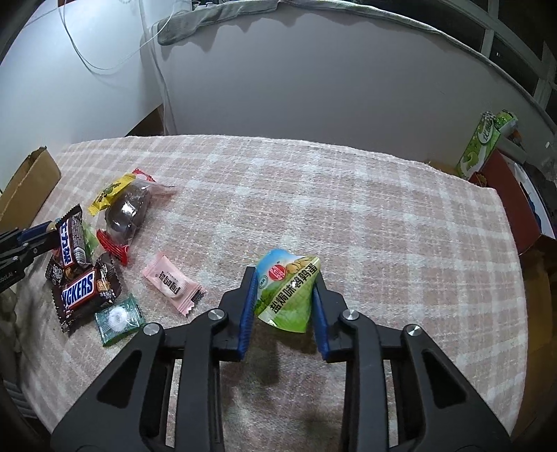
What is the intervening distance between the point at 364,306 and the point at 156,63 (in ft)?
2.728

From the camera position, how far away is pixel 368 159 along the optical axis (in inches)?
7.61

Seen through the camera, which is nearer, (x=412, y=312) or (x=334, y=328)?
(x=334, y=328)

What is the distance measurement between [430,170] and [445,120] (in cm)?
49.5

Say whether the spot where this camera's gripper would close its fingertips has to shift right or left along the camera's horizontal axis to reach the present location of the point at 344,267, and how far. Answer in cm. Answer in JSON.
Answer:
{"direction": "right", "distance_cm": 4.0}

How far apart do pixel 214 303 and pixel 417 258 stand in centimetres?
14.3

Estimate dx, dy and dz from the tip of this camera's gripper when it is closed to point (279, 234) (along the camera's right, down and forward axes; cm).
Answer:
(-0.2, -2.6, 1.8)

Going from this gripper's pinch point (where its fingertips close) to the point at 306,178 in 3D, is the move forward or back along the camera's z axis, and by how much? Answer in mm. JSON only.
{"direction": "forward", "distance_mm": 48}

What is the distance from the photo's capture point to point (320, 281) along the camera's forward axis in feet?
0.328

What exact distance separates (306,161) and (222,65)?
0.538m

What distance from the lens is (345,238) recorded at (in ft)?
0.472

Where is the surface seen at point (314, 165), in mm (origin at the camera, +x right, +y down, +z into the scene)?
(31, -49, 188)

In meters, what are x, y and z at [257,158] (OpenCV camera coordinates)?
(-0.021, -0.057, 0.195)

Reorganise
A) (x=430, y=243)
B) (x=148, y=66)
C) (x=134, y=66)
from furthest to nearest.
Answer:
(x=148, y=66)
(x=134, y=66)
(x=430, y=243)

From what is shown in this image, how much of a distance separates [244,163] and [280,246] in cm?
9.1

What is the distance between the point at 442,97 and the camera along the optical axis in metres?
0.402

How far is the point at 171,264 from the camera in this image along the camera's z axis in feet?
0.429

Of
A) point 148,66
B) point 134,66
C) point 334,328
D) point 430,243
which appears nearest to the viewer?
point 334,328

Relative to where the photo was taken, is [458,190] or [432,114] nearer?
[458,190]

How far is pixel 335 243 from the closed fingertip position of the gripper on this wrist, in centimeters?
4.4

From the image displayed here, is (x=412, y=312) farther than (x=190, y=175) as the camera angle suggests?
No

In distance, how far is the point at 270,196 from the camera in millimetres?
167

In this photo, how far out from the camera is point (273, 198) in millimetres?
166

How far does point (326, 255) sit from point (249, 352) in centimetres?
7.7

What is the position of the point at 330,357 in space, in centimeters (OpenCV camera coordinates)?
(1.8, 4.8, 6.2)

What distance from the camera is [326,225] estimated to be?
0.151 m

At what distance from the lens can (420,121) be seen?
1.607 feet
